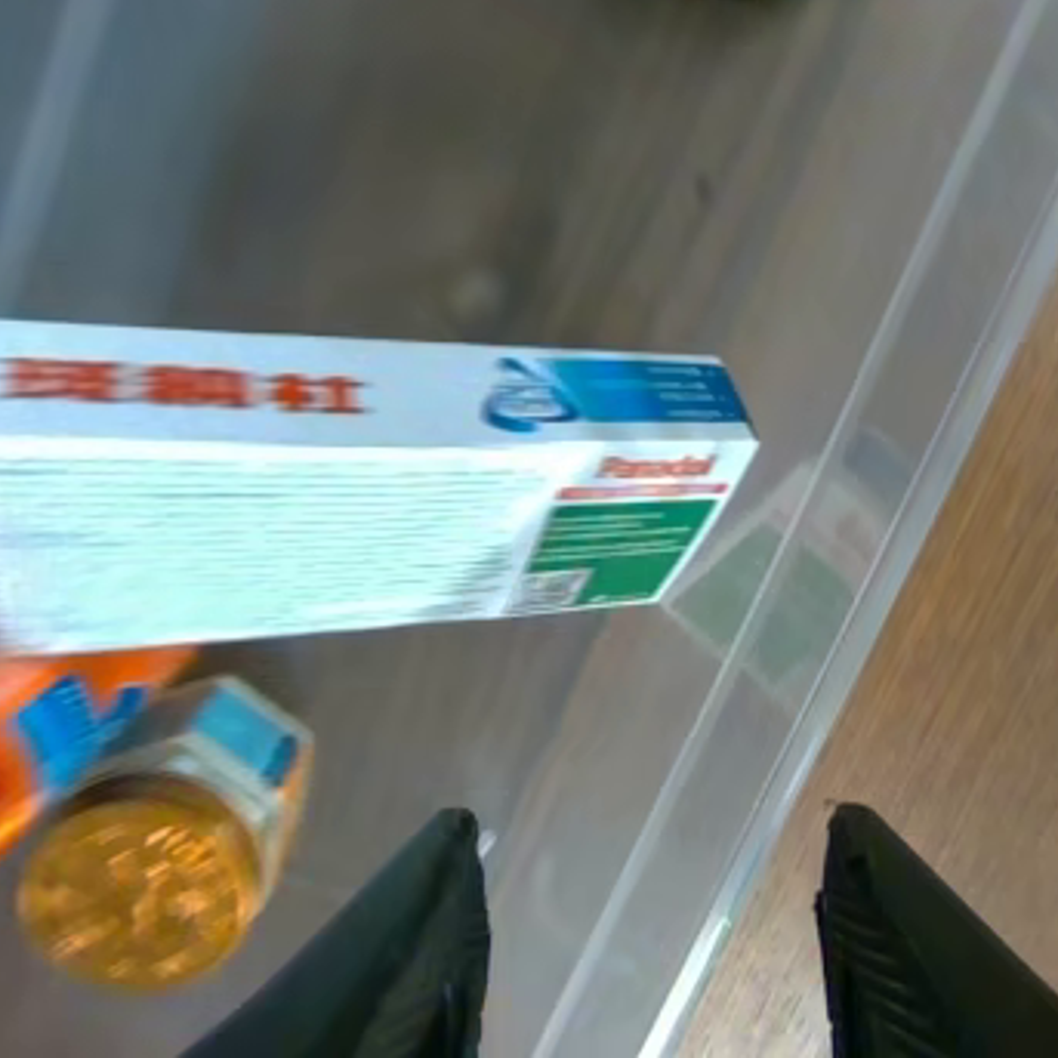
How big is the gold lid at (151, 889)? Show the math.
True span ≈ 3.9 cm
Opposite edges: (20, 889), (257, 889)
Span in pixels = 257 - 20 = 237 px
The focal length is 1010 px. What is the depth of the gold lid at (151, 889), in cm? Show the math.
Depth = focal length · true span / span in pixels = 1010 · 3.9 / 237 = 16.6 cm
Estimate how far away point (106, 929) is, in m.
0.173
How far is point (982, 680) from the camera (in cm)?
25.3
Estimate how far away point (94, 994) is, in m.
0.237
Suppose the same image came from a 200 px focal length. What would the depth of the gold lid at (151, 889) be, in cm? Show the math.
Depth = focal length · true span / span in pixels = 200 · 3.9 / 237 = 3.3 cm
